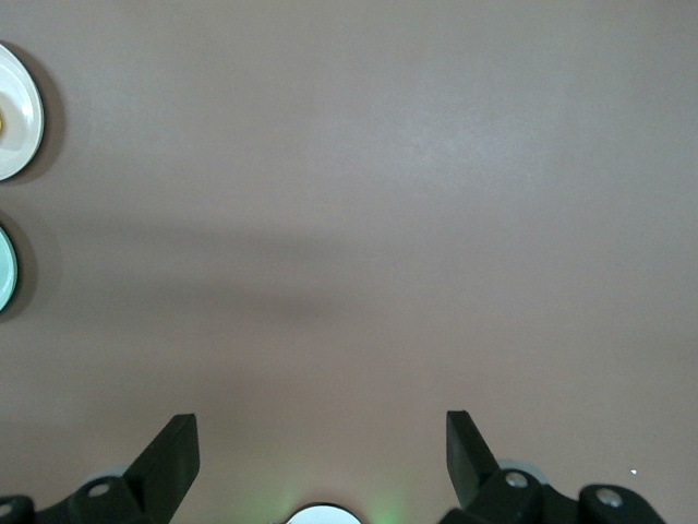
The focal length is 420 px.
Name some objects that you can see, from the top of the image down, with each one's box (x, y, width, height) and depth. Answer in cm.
- white plate: [0, 45, 44, 135], 58.3 cm
- white plate: [0, 228, 17, 82], 62.2 cm

